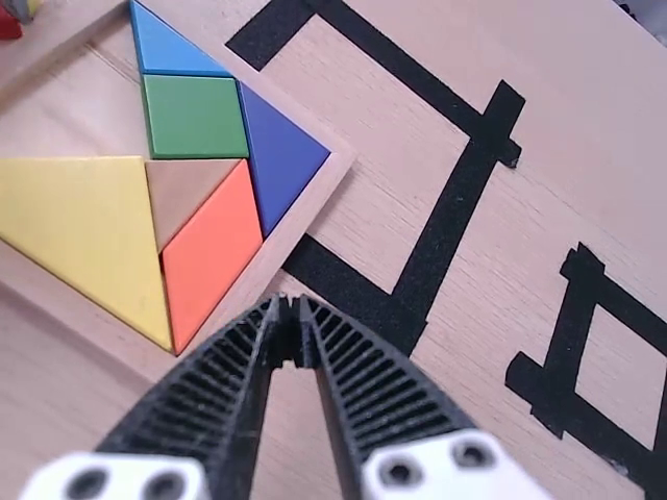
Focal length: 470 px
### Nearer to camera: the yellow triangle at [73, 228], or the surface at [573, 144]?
the yellow triangle at [73, 228]

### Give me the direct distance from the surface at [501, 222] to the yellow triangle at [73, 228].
18.6 centimeters

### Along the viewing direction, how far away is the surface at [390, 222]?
20.9 centimeters

